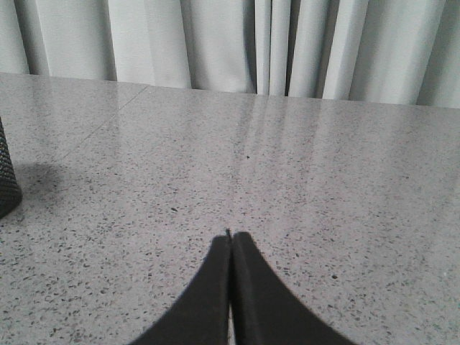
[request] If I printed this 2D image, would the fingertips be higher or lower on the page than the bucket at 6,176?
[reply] lower
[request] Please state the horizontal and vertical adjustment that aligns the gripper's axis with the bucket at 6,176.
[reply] left 16.4 centimeters / down 2.8 centimeters
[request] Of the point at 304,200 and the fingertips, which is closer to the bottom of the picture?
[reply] the fingertips
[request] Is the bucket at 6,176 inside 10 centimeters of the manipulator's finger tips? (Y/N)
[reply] N
